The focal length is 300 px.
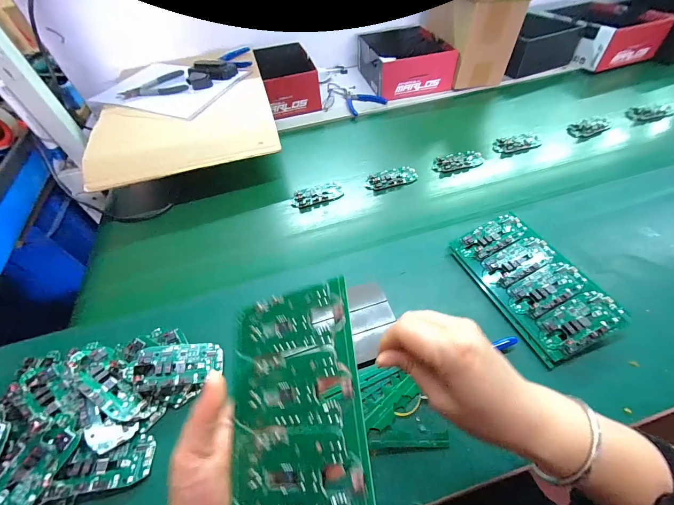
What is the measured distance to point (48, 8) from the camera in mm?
660

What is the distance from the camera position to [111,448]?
305 mm

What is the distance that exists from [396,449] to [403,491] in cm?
3.4

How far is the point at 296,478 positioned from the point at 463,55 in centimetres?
83.8

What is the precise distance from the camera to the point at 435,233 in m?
0.48

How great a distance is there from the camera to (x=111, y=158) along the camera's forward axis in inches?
20.58

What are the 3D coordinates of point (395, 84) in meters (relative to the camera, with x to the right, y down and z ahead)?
(0.141, -0.405, 0.717)

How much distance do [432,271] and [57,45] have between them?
973 mm

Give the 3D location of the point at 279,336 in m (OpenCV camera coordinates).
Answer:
(-0.044, 0.064, 0.229)

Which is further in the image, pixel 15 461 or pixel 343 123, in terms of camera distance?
pixel 343 123

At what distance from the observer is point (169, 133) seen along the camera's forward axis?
54.9 centimetres

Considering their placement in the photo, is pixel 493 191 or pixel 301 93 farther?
pixel 301 93

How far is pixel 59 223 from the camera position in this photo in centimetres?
66.7

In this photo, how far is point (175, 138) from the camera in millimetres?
547

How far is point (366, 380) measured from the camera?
336mm

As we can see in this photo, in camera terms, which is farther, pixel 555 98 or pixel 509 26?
pixel 555 98

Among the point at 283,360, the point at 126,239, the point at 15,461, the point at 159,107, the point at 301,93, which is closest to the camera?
the point at 283,360

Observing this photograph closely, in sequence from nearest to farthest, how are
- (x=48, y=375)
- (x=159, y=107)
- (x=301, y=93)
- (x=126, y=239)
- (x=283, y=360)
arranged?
(x=283, y=360), (x=48, y=375), (x=126, y=239), (x=159, y=107), (x=301, y=93)

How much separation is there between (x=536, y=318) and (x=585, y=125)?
48.4cm

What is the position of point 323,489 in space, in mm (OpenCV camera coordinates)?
(-8, 141, 176)

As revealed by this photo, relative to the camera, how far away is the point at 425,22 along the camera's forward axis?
81.7 cm

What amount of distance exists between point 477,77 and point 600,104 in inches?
10.80

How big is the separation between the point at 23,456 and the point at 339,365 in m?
0.34
